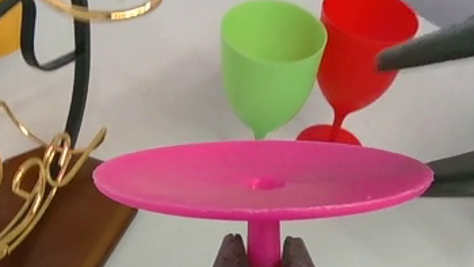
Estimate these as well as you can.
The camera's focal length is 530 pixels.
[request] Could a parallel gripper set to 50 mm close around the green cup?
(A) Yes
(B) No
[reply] B
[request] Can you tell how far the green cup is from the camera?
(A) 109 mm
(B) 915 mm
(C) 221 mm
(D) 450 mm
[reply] D
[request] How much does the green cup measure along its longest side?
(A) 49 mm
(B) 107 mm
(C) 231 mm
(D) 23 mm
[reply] B
